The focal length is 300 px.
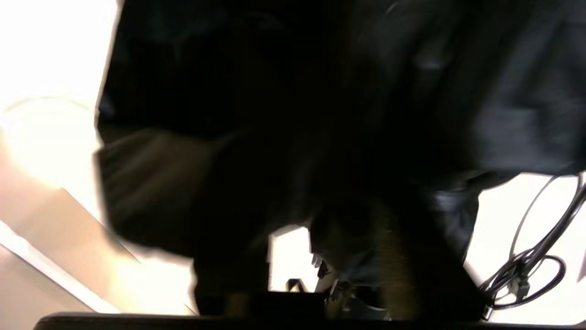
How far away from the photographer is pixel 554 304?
314 millimetres

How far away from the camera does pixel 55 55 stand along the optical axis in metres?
0.193

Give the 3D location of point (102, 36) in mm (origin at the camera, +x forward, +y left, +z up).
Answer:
(195, 127, 87)

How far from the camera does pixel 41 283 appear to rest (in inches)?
8.07

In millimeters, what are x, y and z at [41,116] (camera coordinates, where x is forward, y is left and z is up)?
(201, 173, 35)

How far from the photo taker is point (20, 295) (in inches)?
7.84

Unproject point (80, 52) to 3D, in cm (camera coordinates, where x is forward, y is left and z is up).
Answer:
(19.5, 14.2, 7.6)

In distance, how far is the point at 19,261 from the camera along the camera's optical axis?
7.68 inches

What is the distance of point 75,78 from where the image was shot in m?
0.200

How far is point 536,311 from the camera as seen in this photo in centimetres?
30.9

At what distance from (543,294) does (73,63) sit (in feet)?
1.494

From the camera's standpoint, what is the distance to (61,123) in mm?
207

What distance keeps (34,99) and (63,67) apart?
0.029m

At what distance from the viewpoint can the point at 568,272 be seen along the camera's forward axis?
28.7 centimetres
